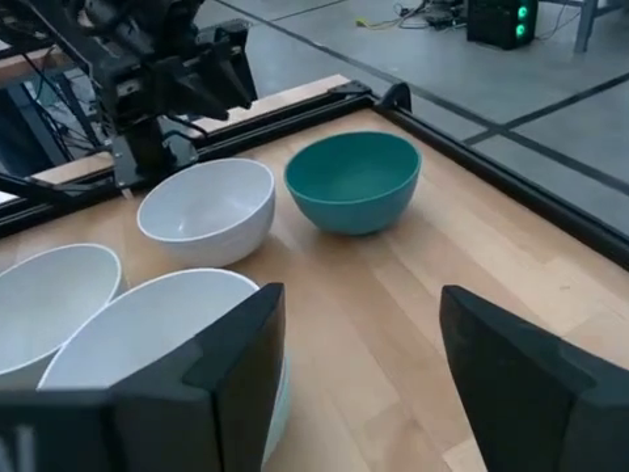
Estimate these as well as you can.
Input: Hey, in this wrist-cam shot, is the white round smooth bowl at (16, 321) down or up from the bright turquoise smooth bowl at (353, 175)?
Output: down
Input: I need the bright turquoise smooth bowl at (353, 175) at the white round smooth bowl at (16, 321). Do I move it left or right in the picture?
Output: left
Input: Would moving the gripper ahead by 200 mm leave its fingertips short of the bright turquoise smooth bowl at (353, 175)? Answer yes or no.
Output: yes
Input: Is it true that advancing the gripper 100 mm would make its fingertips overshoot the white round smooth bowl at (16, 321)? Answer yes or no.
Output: no
